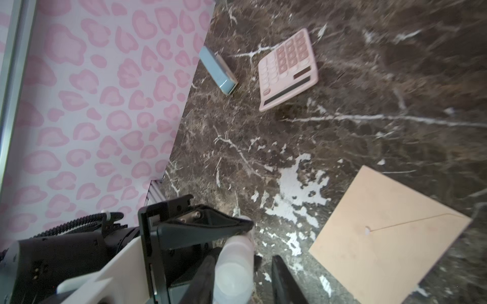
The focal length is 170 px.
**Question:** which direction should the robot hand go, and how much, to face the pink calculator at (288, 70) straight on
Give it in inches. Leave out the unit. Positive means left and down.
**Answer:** (-3.8, -2.8)

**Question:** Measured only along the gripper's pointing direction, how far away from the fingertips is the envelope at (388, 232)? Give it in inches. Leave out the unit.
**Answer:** 3.8

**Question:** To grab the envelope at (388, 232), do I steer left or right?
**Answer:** right

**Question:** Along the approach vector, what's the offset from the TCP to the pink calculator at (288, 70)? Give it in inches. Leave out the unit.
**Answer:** 12.3

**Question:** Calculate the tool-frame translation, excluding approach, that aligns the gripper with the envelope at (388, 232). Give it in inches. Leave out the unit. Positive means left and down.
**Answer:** (-7.8, 4.2)

